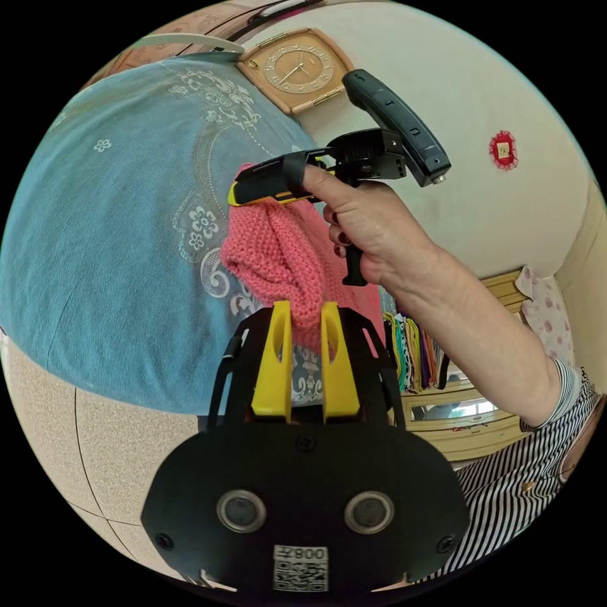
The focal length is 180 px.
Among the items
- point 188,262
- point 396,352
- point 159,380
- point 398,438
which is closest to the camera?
point 398,438

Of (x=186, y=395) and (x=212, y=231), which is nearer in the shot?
(x=186, y=395)

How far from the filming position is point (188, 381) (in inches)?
5.32

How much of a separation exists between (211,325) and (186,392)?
0.072 m

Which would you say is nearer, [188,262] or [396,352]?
[188,262]

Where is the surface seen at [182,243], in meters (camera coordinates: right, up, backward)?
(-0.128, 0.068, -0.151)

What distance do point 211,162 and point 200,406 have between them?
324 millimetres

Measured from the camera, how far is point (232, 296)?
19.6 cm

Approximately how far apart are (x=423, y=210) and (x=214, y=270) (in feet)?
4.350

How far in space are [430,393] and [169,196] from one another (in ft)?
7.242

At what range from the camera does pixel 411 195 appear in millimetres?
852

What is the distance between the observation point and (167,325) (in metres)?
0.129

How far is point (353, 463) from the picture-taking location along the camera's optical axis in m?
0.040

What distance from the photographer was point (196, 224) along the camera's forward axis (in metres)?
0.168

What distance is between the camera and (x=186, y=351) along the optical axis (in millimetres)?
140

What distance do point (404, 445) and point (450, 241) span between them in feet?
5.539

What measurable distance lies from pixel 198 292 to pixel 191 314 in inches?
0.97

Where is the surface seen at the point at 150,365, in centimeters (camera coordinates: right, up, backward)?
(-12.9, -4.8, -10.9)

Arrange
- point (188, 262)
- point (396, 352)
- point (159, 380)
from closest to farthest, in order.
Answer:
point (159, 380)
point (188, 262)
point (396, 352)

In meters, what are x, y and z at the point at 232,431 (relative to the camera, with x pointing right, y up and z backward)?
(-0.025, -0.042, -0.049)

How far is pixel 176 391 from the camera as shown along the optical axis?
125mm

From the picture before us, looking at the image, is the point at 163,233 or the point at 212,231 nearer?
the point at 163,233

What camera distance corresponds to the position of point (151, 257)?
12.2cm
